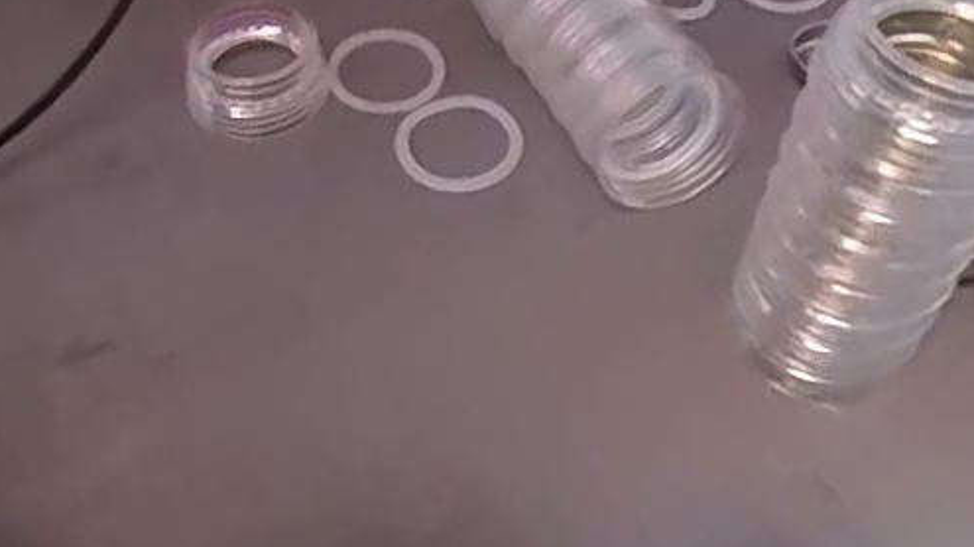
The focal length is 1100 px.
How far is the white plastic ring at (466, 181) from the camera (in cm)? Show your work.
Edge pixels: (393, 144), (524, 144)
True size ≈ 6.1 cm
Size in pixels = 524 − 393 = 131 px
Depth = focal length × true size / size in pixels = 1100 × 6.1 / 131 = 51.2 cm
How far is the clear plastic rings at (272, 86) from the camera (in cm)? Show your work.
Edge pixels: (184, 72), (328, 72)
True size ≈ 7.0 cm
Size in pixels = 328 − 184 = 144 px
Depth = focal length × true size / size in pixels = 1100 × 7.0 / 144 = 53.5 cm
